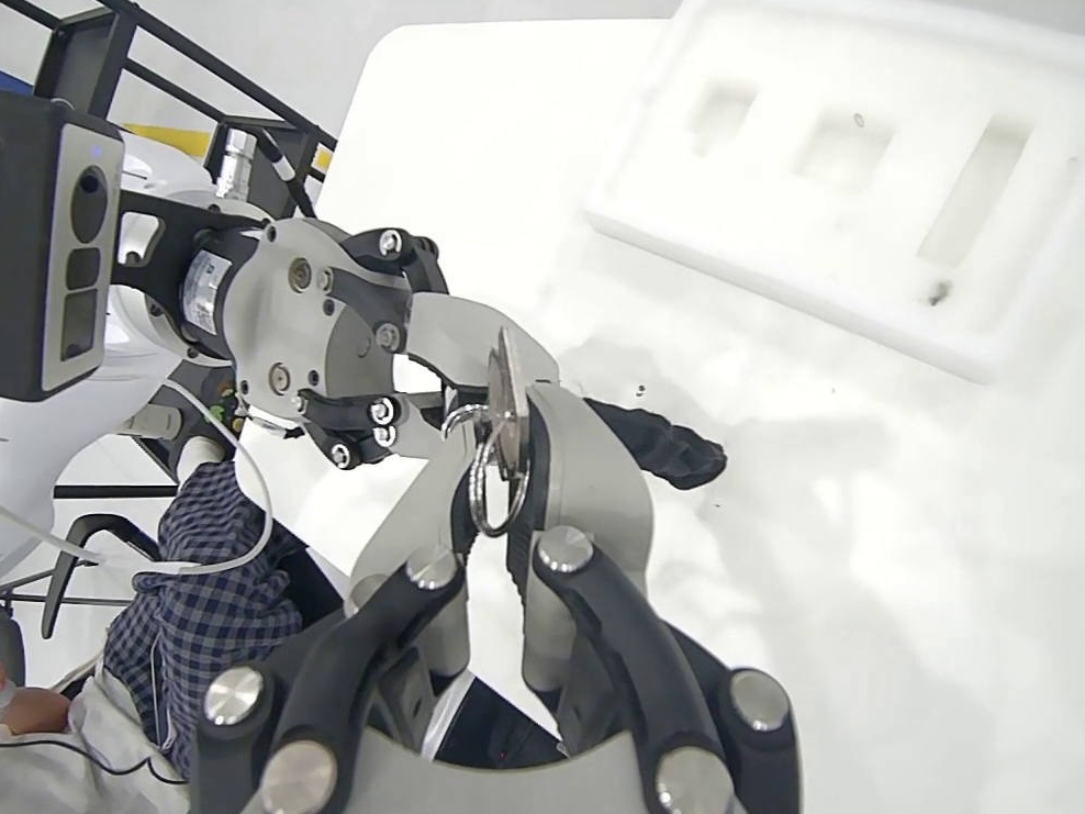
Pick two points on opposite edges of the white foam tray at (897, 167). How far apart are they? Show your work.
Real size ~ 21.4 cm
Edge pixels: (802, 309), (925, 2)
Size in pixels = sqrt((925 - 802)**2 + (309 - 2)**2) = 331 px
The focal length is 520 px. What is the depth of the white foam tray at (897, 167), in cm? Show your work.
Distance from the camera = focal length * real size / size in pixels = 520 * 21.4 / 331 = 33.6 cm
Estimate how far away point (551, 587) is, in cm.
8.0
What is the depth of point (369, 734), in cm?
6.2
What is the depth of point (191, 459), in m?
0.847
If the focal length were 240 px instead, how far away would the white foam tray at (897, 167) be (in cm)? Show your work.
Distance from the camera = focal length * real size / size in pixels = 240 * 21.4 / 331 = 15.5 cm
